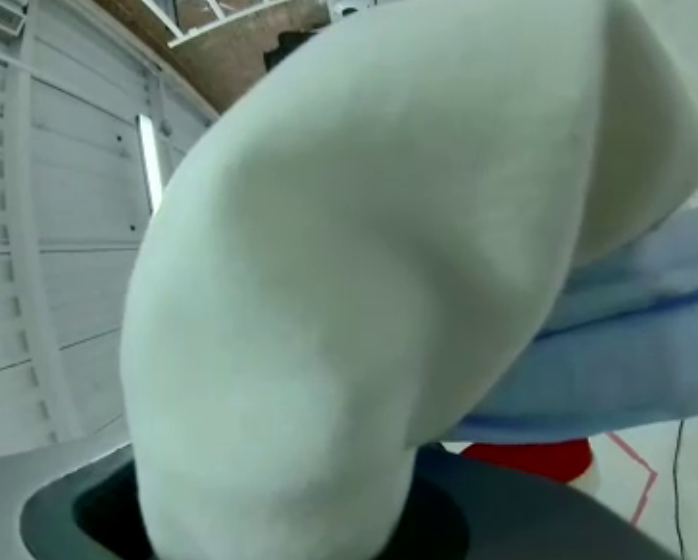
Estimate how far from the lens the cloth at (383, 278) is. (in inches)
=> Approximately 2.2 in
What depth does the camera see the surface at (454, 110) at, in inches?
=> Approximately 2.1 in
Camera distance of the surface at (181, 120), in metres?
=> Approximately 3.647 m
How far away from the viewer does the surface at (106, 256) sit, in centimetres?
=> Approximately 191.7 cm
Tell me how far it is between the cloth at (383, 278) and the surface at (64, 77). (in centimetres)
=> Approximately 328.2 cm
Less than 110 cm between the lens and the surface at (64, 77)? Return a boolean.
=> False
